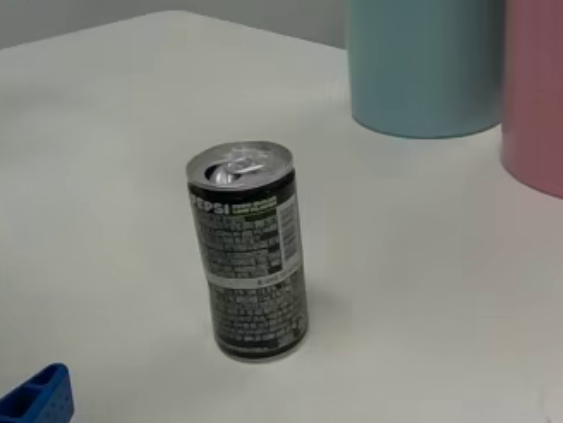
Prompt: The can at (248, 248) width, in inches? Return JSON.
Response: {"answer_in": 1.9}

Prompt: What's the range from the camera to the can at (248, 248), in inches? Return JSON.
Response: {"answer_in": 12.5}

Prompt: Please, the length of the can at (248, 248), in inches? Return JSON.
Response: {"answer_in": 4.4}

